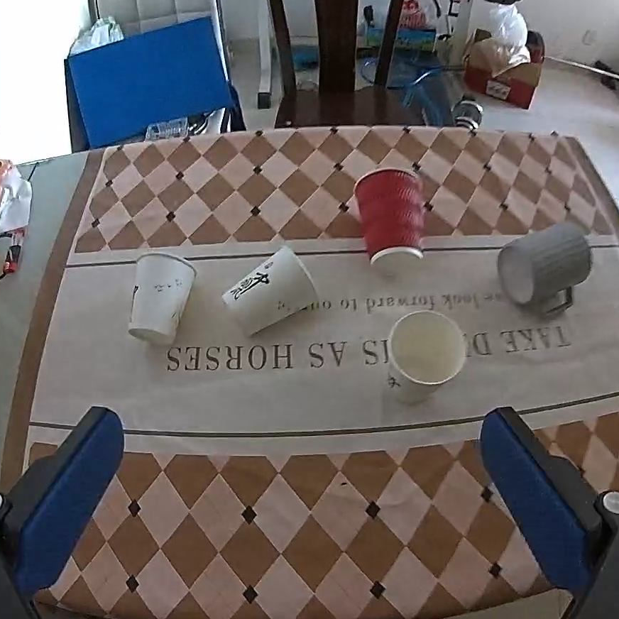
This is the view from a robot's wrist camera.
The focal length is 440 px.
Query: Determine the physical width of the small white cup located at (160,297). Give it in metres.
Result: Roughly 0.063 m
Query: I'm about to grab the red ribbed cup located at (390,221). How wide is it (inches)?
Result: Roughly 3.2 in
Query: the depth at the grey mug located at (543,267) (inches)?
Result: Roughly 17.7 in
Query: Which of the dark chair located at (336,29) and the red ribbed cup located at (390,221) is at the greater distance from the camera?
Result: The dark chair
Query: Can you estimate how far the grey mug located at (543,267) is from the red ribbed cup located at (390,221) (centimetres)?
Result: Roughly 19.1 cm
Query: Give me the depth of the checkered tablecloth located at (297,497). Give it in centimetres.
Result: Roughly 39.7 cm
